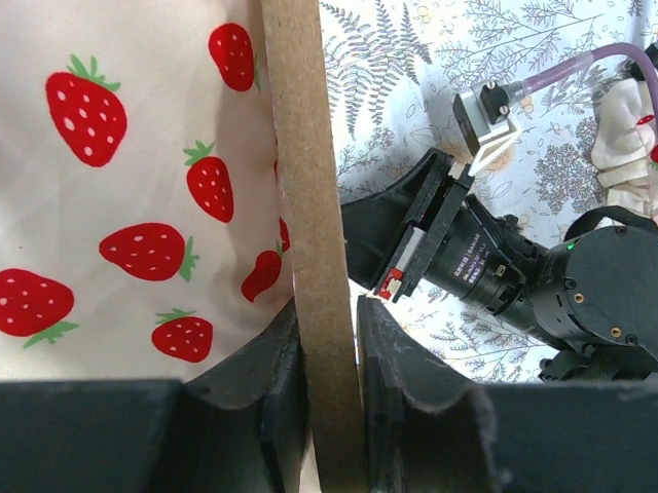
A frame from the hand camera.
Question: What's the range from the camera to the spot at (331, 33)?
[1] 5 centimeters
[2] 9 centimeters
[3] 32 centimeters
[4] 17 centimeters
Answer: 3

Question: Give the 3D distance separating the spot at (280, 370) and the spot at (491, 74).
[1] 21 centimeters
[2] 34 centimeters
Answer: 2

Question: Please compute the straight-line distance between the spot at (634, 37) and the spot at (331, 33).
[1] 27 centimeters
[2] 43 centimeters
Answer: 1

